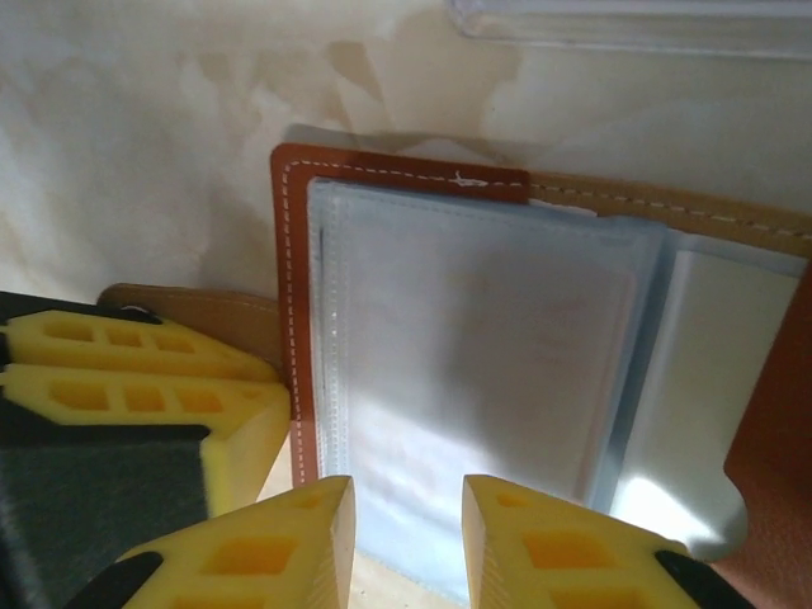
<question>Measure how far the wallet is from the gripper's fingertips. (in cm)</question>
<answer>6.3 cm.</answer>
